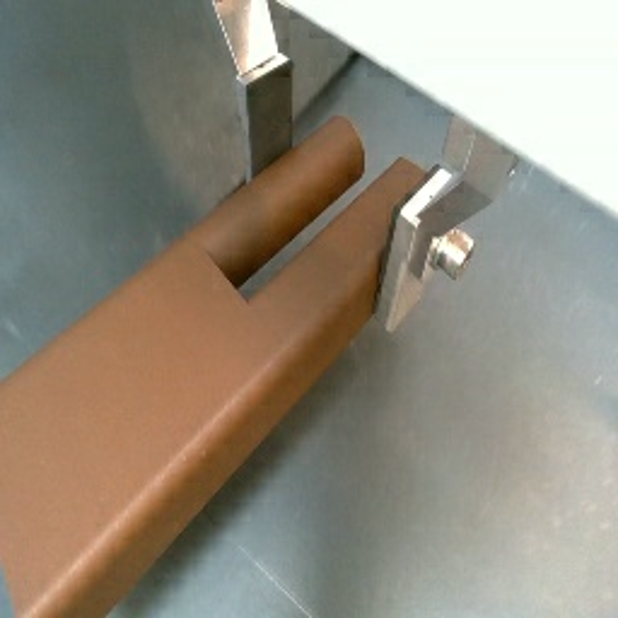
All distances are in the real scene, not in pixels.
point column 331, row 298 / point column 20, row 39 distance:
14.8 centimetres
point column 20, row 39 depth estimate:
15.1 centimetres
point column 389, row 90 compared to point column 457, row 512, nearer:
Point column 457, row 512
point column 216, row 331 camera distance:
12.0 centimetres
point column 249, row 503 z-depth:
13.6 centimetres
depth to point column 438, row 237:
11.9 centimetres
